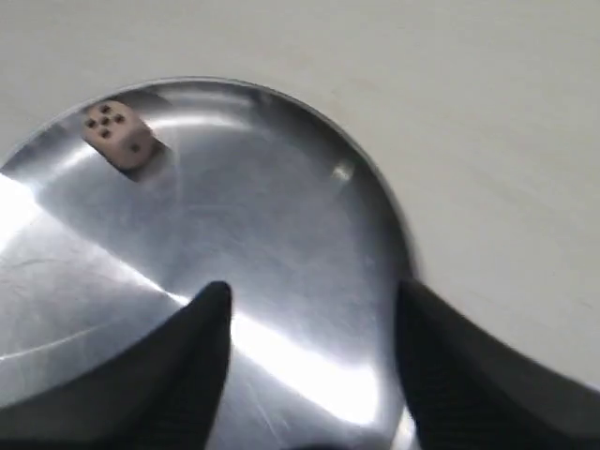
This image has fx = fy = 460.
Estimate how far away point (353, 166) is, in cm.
25.2
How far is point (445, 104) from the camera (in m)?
0.278
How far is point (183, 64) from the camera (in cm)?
31.6
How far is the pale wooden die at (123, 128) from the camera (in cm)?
25.7
